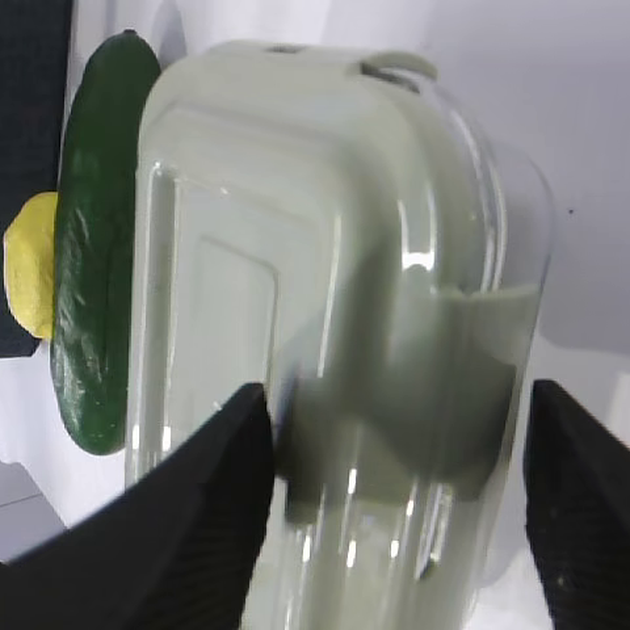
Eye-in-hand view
The along-axis distance from the fingertips to the cucumber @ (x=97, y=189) works out to 141 millimetres.
Counting only the direction the gripper points, the yellow lemon is ahead of the jaw tips by 171 millimetres.
To line the gripper up with the cucumber, it should move 109 millimetres to the left and 7 millimetres up.
From the hand's current position, the yellow lemon is to the left.
